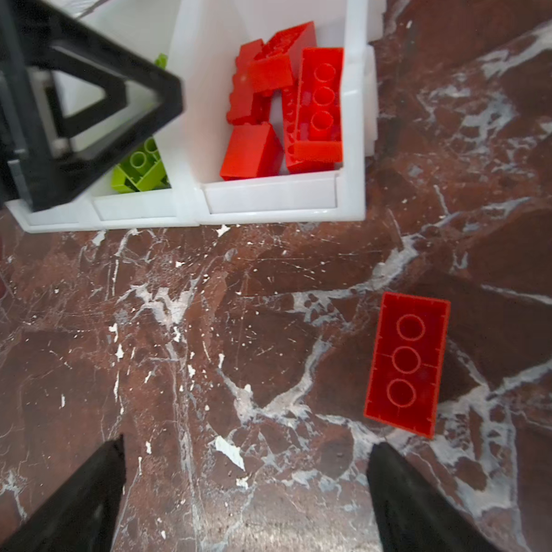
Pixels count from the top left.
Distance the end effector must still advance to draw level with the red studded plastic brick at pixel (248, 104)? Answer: Something like 200 millimetres.
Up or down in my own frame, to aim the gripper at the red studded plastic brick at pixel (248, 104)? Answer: Shift up.
